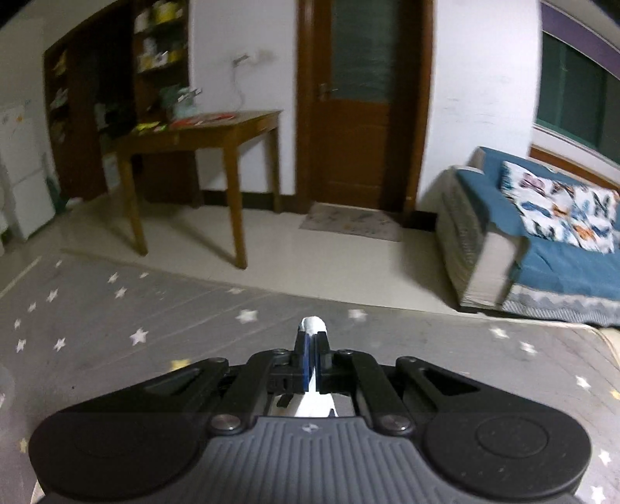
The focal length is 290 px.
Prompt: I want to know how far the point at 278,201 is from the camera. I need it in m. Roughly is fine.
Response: I'd say 2.09 meters.

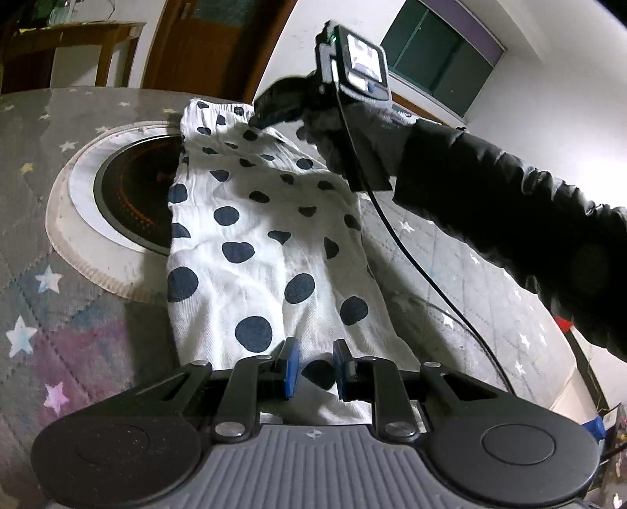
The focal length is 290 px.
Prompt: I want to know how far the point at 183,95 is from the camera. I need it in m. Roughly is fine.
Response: I'd say 0.43 meters.

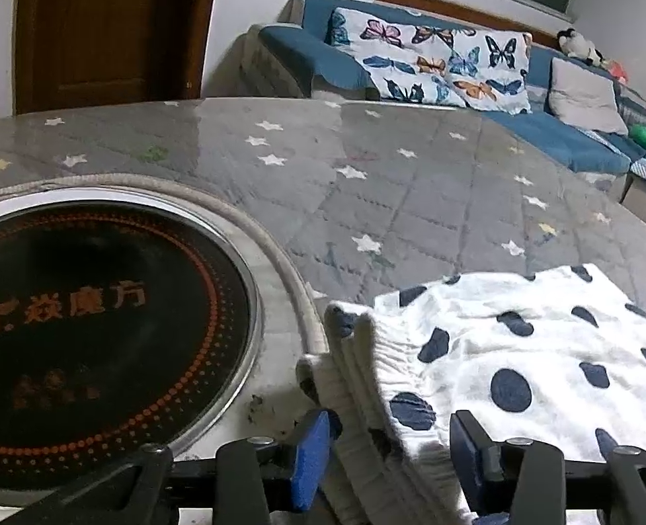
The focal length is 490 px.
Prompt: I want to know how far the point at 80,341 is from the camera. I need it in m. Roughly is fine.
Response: I'd say 0.23 meters.

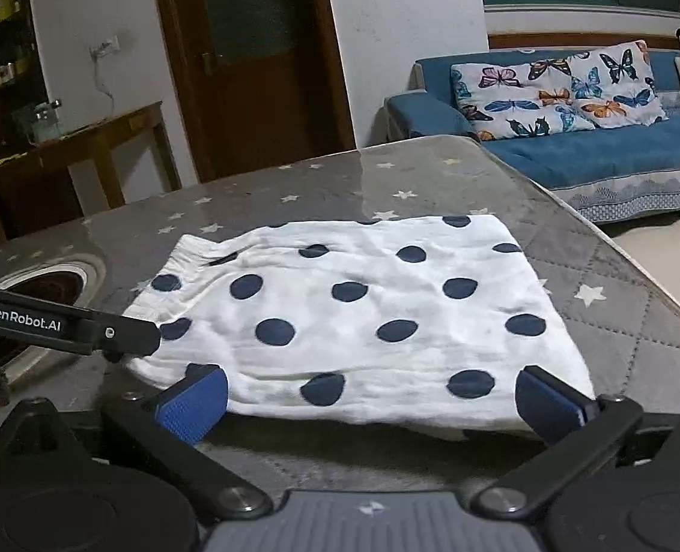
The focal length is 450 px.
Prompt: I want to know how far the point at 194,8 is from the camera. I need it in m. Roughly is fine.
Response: I'd say 2.05 meters.

